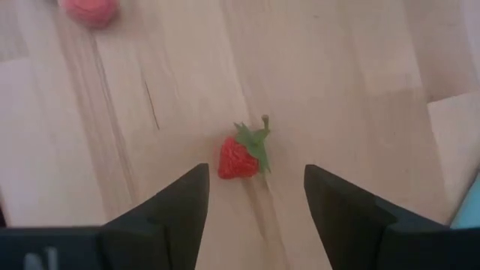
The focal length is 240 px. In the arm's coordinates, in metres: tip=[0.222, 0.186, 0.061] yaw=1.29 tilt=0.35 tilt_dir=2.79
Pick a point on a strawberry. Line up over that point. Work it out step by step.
Strawberry: pixel (241, 156)
Where the gripper would land: (253, 160)
Error right in the picture ≈ -0.008 m
Error up in the picture ≈ 0.003 m
Picture right, in the arm's axes = (cos(yaw), sin(yaw)) = (cos(1.29), sin(1.29)) = (0.277, 0.961)
Picture up, in the arm's axes = (-sin(yaw), cos(yaw)) = (-0.961, 0.277)
Move = error right × picture right + error up × picture up = -0.008 × (0.277, 0.961) + 0.003 × (-0.961, 0.277) = (-0.005, -0.007) m
Target = tip + move = (0.222, 0.186) + (-0.005, -0.007) = (0.217, 0.179) m
Length of the move = √((-0.005)² + (-0.007)²) = 0.009 m
Lined up before moving (within 0.02 m)? 0.009 < 0.02, so yes
